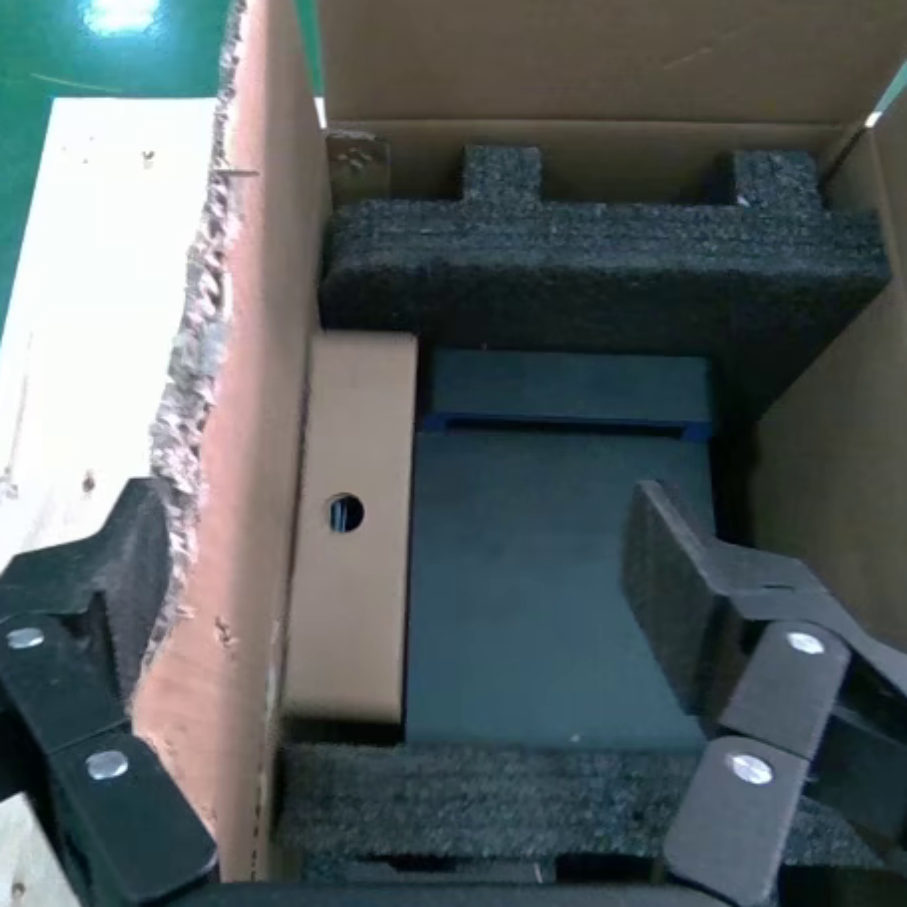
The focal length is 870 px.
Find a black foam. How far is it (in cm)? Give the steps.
Position in the image: (734, 284)
Opposite edges: (324, 278), (884, 287)
Size in pixels = √((884 - 324)² + (287 - 278)²) = 560 px
Real size ≈ 26.2 cm
Distance = focal length · real size / size in pixels = 870 · 26.2 / 560 = 40.7 cm
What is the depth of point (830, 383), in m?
0.441
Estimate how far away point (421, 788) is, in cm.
37.1
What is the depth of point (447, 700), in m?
0.442
